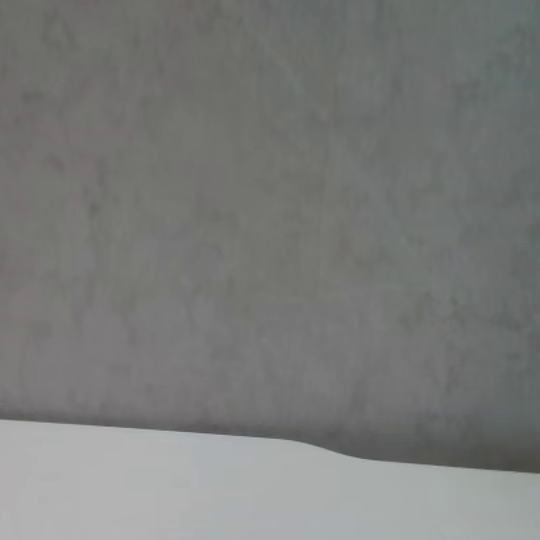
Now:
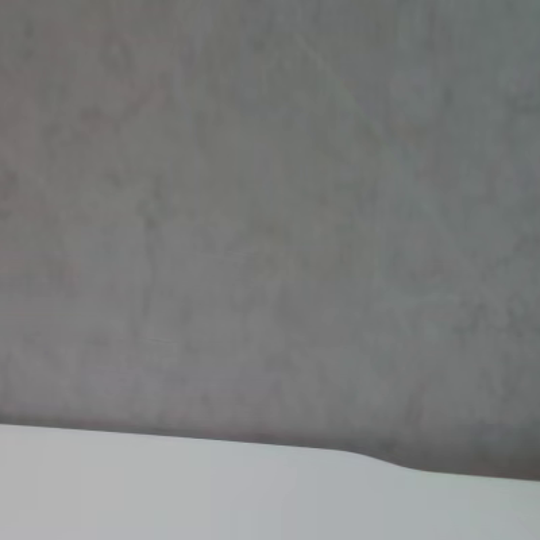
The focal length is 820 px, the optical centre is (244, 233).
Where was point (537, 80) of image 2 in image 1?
[484, 71]
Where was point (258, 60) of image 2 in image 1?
[205, 45]
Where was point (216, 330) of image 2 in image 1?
[161, 319]
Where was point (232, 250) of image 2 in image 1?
[178, 238]
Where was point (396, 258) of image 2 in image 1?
[342, 248]
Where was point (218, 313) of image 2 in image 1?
[163, 302]
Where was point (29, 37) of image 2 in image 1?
out of view
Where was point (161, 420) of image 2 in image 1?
[104, 410]
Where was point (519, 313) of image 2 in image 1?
[463, 304]
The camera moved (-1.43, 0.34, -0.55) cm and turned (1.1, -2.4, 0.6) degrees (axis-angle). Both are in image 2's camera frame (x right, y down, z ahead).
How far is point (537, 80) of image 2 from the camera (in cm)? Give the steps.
Match in image 1: (484, 71)
Lens distortion: small
With the camera's turn undone = (484, 71) rotated by (-1.1, 2.4, -0.6) degrees = (519, 83)
Disparity in x = 519 - 537 = -18 px
Pixels from centre = 519 - 244 = 275 px
Depth = (focal length × move right - pixels from centre × move ahead) / disparity = (820 × (-1.43) - 275 × (-0.55)) / (-18) = (-1172.6 - (-151.25)) / (-18) = -1021.35 / (-18) = 56.7 cm
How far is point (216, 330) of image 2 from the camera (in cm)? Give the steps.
Match in image 1: (161, 319)
Lens distortion: small
With the camera's turn undone = (161, 319) rotated by (-1.1, 2.4, -0.6) degrees = (196, 335)
Disparity in x = 196 - 216 = -20 px
Pixels from centre = 196 - 244 = -48 px
Depth = (focal length × move right - pixels from centre × move ahead) / disparity = (820 × (-1.43) - (-48) × (-0.55)) / (-20) = (-1172.6 - 26.4) / (-20) = -1199 / (-20) = 60.0 cm
